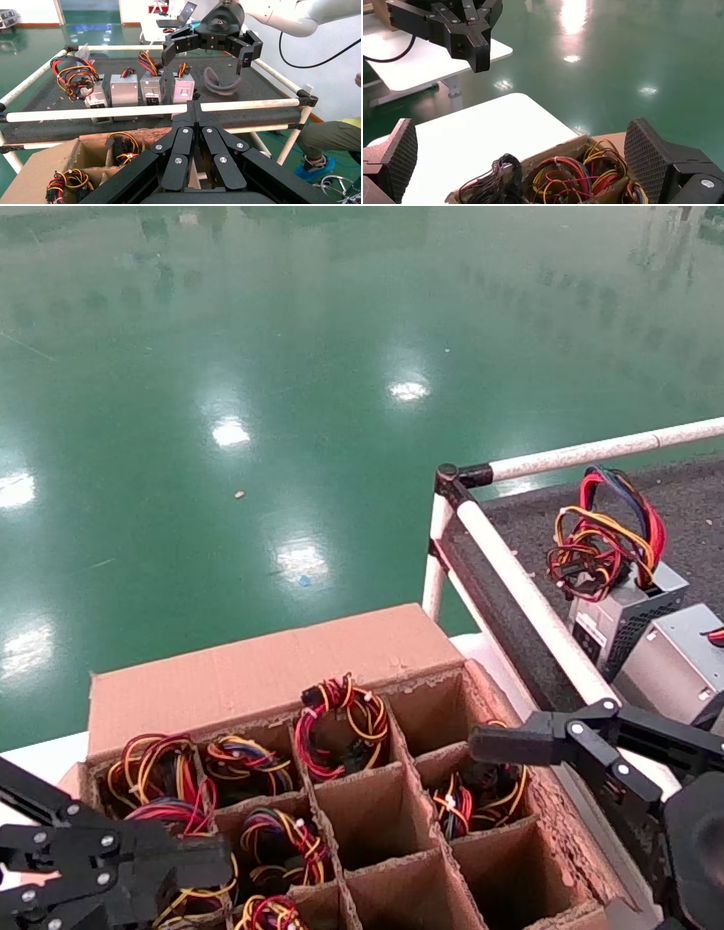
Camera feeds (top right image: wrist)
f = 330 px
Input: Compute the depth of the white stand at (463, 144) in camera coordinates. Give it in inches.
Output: approximately 35.9 in
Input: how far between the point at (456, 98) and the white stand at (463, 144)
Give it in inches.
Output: approximately 24.8 in
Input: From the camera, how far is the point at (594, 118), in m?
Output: approximately 2.092 m
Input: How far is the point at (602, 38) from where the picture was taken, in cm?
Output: approximately 316.4 cm
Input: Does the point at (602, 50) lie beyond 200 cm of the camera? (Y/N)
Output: Y
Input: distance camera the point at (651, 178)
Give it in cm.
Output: approximately 13.0 cm
